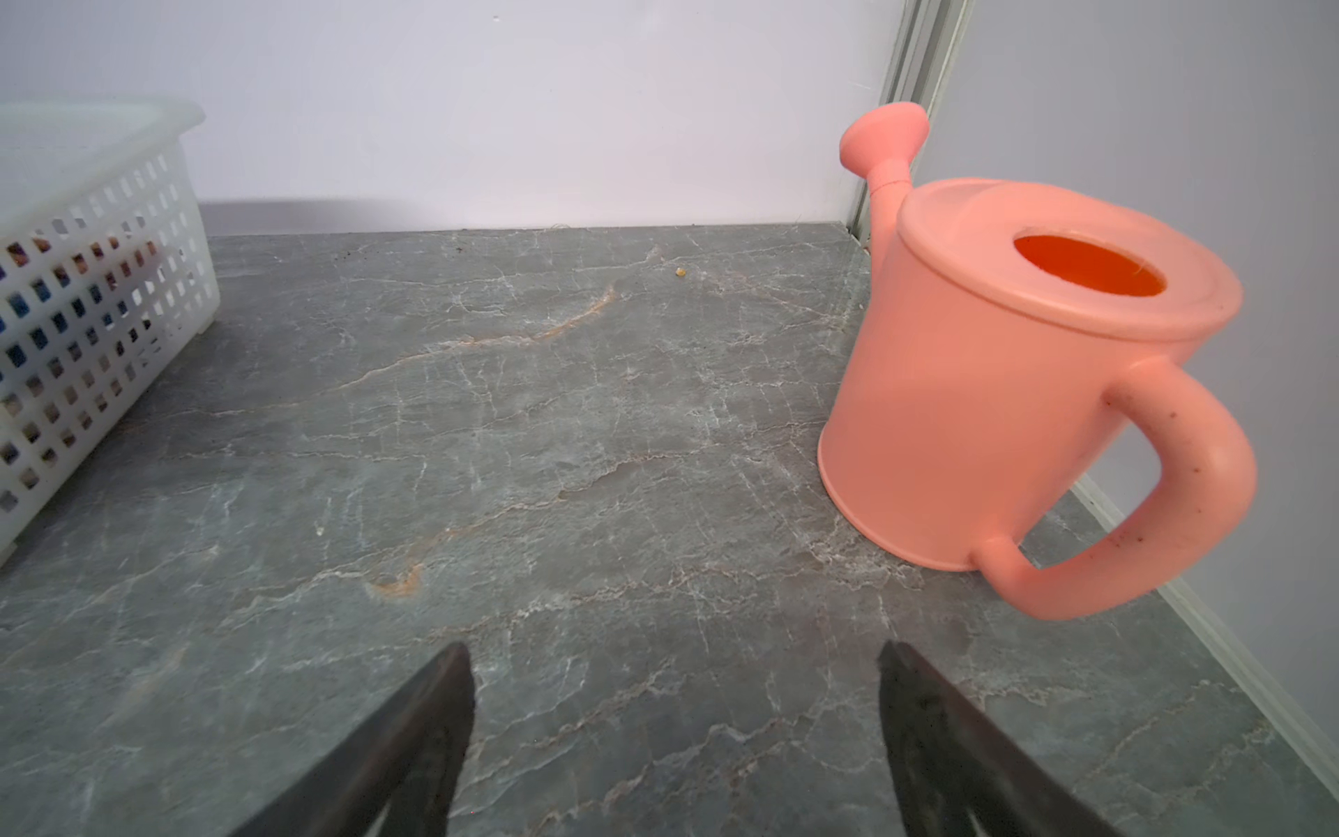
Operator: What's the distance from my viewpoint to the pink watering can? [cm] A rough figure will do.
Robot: 14
